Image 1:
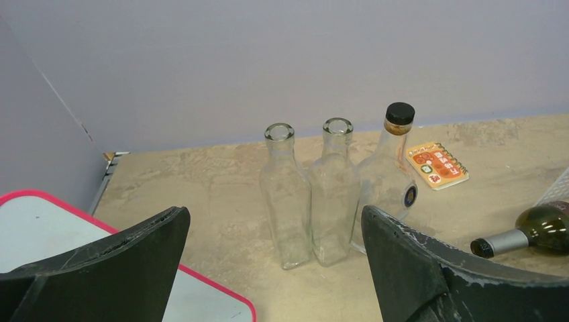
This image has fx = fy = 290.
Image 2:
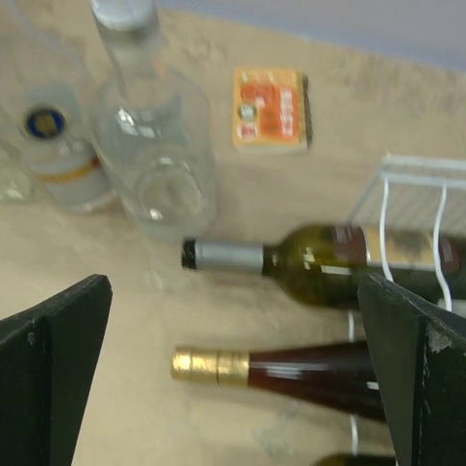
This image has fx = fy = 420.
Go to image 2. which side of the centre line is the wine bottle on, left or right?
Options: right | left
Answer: right
